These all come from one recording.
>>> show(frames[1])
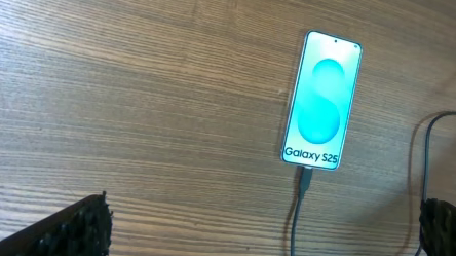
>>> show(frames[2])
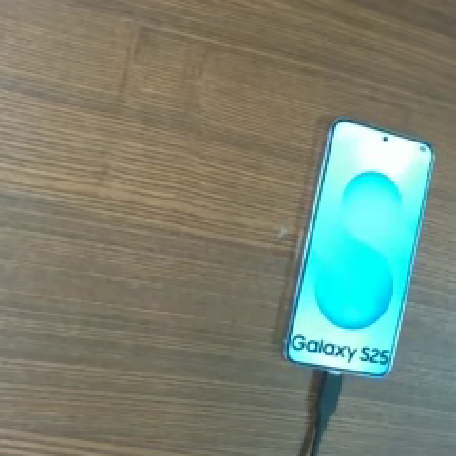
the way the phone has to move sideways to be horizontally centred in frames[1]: left.
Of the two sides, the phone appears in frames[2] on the right.
